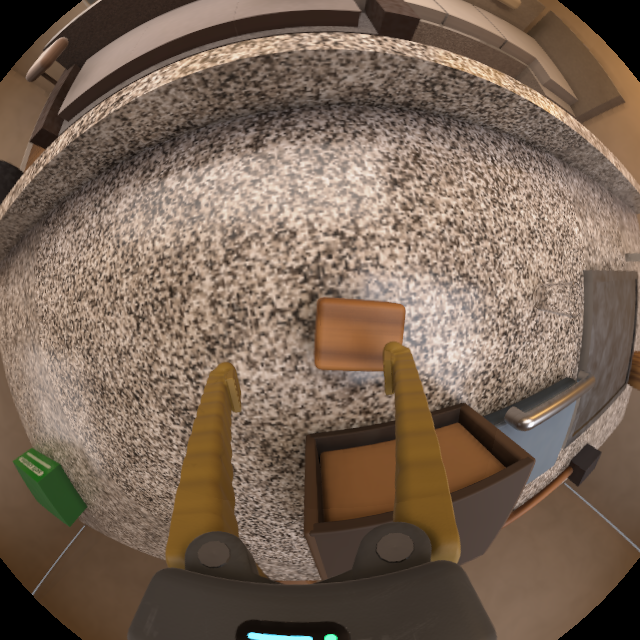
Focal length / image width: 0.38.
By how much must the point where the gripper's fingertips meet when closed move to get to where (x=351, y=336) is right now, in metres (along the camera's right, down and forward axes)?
(0.043, -0.033, 0.027)

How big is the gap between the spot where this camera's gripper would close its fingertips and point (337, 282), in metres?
0.131

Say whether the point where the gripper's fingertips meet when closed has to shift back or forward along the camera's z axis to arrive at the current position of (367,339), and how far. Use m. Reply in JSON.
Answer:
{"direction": "forward", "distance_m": 0.028}

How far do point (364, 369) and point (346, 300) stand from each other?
0.079 m

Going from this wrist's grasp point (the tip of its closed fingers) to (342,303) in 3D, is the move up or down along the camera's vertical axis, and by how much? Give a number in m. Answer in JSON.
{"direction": "up", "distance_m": 0.068}

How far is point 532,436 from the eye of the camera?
1.004 ft

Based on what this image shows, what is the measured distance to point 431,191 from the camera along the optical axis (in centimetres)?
29.4

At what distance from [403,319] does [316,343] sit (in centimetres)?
10.0

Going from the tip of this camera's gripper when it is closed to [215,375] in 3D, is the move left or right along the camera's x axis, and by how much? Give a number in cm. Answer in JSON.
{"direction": "left", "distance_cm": 8.5}

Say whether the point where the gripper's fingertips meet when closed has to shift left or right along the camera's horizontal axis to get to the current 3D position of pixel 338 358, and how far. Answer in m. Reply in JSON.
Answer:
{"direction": "right", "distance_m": 0.029}

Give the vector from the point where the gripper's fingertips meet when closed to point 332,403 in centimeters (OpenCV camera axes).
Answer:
(2.7, 6.8, 10.0)

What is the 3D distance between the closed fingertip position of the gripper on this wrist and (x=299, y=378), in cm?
10.0

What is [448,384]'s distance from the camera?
1.093 feet

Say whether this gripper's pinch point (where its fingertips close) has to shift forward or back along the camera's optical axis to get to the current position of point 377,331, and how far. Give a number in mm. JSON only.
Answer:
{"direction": "forward", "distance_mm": 28}

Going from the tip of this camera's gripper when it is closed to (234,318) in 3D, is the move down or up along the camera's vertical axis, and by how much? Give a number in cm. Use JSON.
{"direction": "up", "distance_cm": 5.3}

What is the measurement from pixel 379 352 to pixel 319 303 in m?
0.085

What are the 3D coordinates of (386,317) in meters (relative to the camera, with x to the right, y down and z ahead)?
(0.072, -0.003, 0.254)

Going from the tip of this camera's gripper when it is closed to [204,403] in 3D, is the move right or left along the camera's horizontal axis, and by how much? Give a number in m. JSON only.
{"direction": "left", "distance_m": 0.069}

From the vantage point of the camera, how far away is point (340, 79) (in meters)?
0.208

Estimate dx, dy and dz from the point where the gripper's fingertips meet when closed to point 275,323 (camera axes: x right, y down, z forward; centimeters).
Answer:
(-4.9, -4.6, 8.3)
